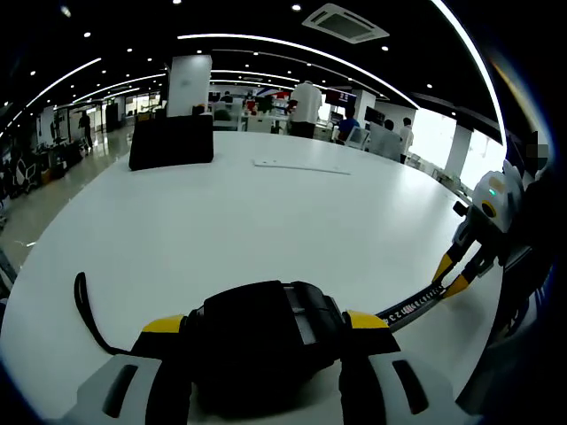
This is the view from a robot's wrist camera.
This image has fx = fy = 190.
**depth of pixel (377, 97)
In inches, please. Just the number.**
198.0

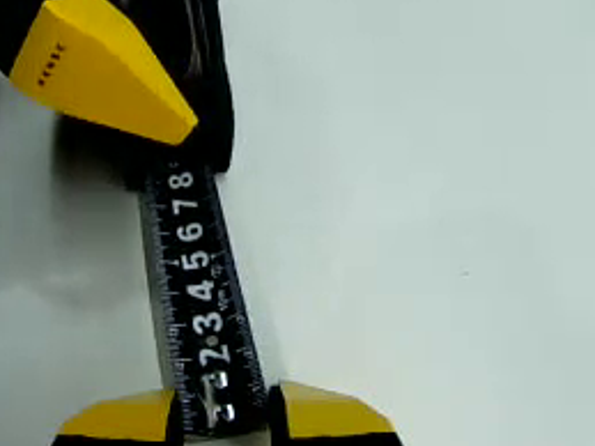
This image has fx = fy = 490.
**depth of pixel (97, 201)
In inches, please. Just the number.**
6.4

